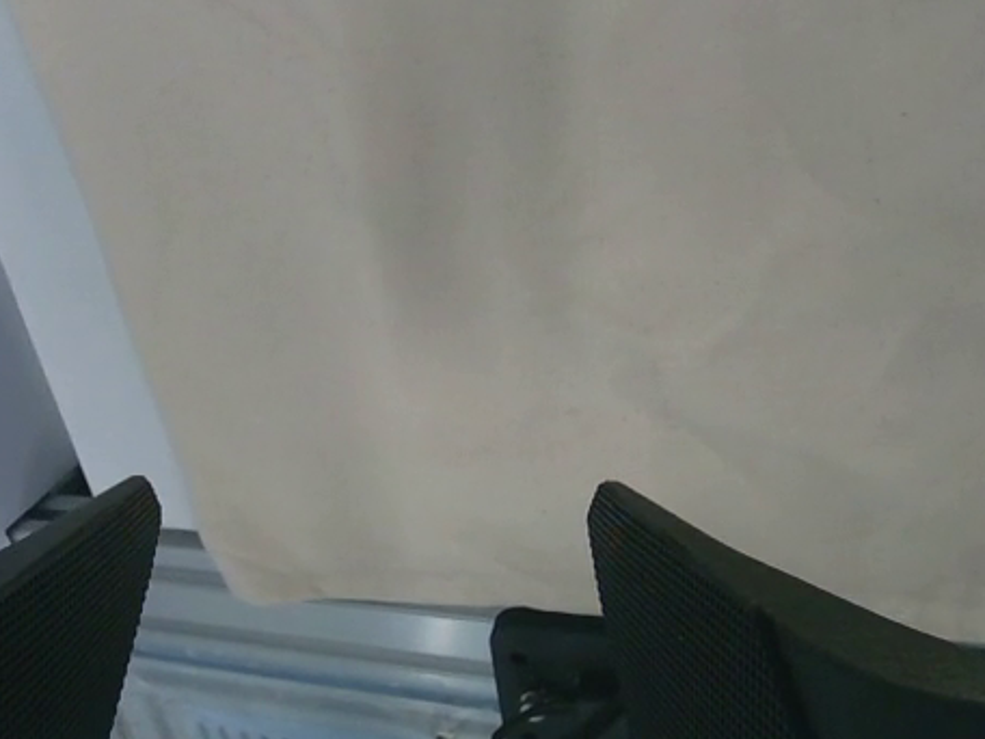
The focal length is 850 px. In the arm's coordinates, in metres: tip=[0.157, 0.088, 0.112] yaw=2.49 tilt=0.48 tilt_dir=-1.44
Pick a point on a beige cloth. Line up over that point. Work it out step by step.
Beige cloth: at (517, 178)
Spot straight below the gripper: (501, 284)
Gap right in the picture ≈ 0.002 m
Gap up in the picture ≈ 0.029 m
Picture right, in the arm's axes = (cos(yaw), sin(yaw)) = (cos(2.49), sin(2.49)) = (-0.795, 0.606)
Picture up, in the arm's axes = (-sin(yaw), cos(yaw)) = (-0.606, -0.795)
Move = gap right · picture right + gap up · picture up = 0.002 · (-0.795, 0.606) + 0.029 · (-0.606, -0.795) = (-0.019, -0.022) m
Target = tip + move = (0.157, 0.088) + (-0.019, -0.022) = (0.138, 0.066) m
Length of the move = √((-0.019)² + (-0.022)²) = 0.029 m
Lined up before moving (within 0.02 m)? 0.029 ≥ 0.02, so no
